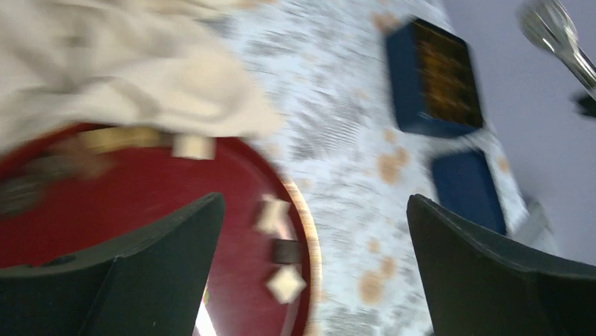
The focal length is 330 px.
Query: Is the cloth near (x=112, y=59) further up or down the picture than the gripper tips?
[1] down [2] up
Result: 2
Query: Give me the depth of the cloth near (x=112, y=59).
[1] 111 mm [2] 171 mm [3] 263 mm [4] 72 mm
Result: 3
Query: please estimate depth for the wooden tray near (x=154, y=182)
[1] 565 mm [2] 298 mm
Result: 2
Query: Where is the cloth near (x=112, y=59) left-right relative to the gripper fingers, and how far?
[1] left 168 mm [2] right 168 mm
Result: 1
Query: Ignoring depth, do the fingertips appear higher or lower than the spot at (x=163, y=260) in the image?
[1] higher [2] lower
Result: 1
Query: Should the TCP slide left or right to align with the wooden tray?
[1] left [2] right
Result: 1
